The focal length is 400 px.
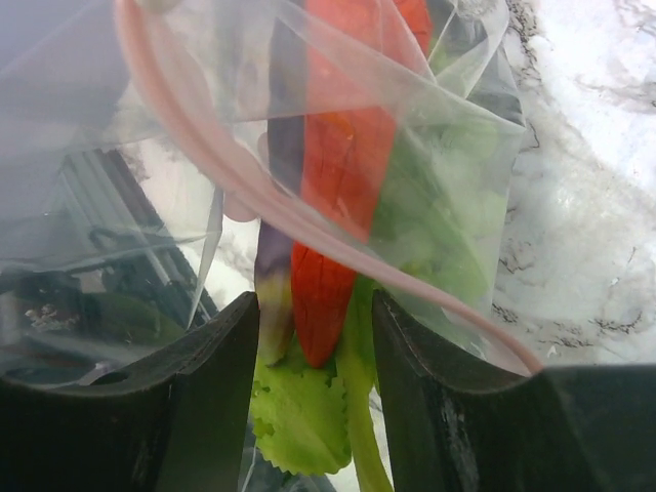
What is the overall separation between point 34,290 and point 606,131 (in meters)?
0.395

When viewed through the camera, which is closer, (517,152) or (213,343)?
(213,343)

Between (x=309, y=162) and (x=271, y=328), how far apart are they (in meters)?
0.066

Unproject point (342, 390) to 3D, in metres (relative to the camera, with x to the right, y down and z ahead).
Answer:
(0.005, 0.056, 0.158)

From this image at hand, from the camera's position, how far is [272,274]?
6.21 inches

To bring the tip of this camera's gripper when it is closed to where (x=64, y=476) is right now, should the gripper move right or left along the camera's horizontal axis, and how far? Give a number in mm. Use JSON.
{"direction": "left", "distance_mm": 25}

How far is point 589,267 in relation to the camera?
0.657 ft

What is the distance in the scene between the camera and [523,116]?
221 millimetres

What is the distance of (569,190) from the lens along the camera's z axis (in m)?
0.207

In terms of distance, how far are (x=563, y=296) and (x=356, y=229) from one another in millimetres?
127

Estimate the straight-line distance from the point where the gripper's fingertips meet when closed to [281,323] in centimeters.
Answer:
1.9

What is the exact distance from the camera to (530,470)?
0.127 ft

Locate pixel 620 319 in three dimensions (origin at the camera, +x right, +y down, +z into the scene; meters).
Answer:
(0.140, 0.034, 0.192)

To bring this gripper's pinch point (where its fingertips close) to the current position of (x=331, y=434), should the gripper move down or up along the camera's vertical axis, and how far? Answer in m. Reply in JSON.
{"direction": "down", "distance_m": 0.052}

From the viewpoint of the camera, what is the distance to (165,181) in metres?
0.359

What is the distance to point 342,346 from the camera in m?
0.160

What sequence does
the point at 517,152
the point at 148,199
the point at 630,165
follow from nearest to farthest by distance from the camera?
the point at 630,165 → the point at 517,152 → the point at 148,199

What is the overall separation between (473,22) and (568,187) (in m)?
0.111

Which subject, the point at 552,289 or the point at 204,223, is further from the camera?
the point at 204,223

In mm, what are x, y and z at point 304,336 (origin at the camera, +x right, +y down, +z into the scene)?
(-10, 34, 154)

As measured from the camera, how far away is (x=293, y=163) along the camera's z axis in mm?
145

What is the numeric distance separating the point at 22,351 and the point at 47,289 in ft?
0.172

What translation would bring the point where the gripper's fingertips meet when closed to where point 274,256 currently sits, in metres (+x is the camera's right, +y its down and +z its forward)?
(-0.016, -0.016, 0.008)

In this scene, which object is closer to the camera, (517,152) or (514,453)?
(514,453)

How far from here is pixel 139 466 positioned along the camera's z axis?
6.1cm

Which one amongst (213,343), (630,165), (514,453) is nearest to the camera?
(514,453)

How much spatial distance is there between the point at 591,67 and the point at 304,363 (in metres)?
0.205
